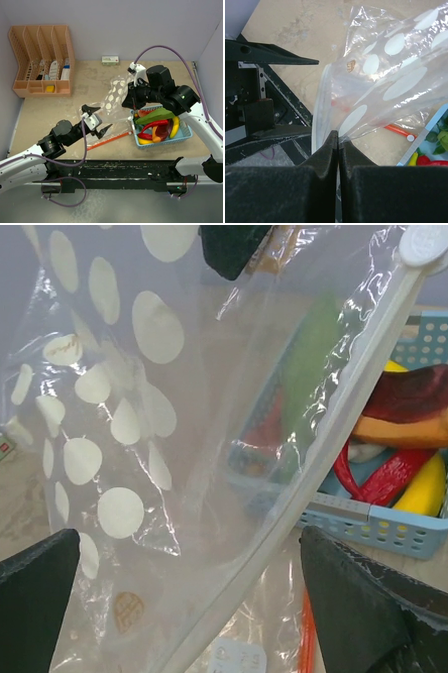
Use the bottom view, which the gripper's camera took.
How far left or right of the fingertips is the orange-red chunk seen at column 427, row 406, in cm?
20.6 cm to the right
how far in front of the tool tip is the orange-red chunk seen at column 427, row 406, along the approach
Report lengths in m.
approx. 0.196 m
